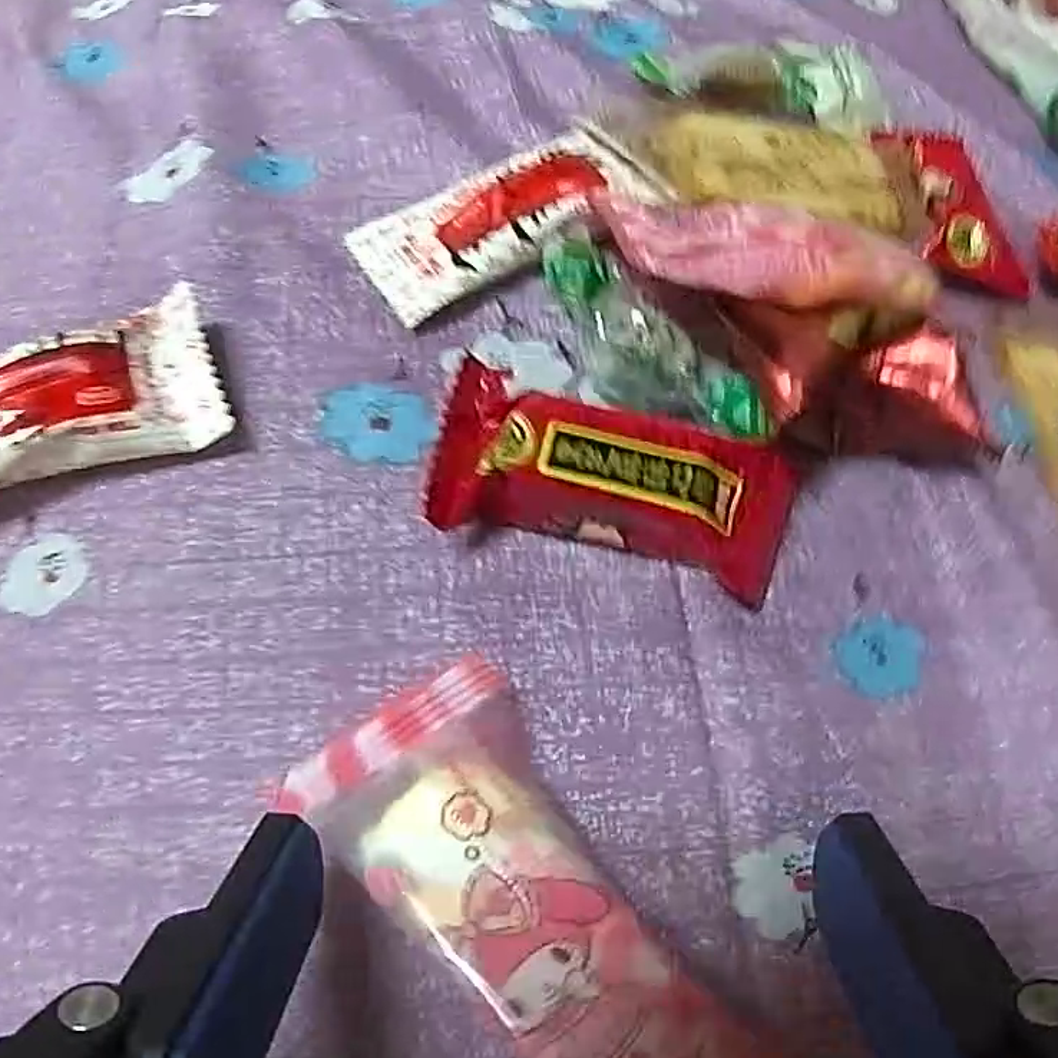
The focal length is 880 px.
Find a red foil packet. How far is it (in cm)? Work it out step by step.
Location: (541, 462)
Edges: (439, 439), (782, 538)
Size in the image = √((782 - 439)² + (538 - 439)²) = 357 px
Actual size ≈ 6.6 cm
Distance from the camera = focal length × actual size / size in the image = 880 × 6.6 / 357 = 16.3 cm
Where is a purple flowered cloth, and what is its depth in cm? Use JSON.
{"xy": [126, 66], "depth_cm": 22.6}
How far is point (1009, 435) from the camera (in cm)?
19.3
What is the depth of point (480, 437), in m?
0.153
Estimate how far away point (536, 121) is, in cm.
22.2
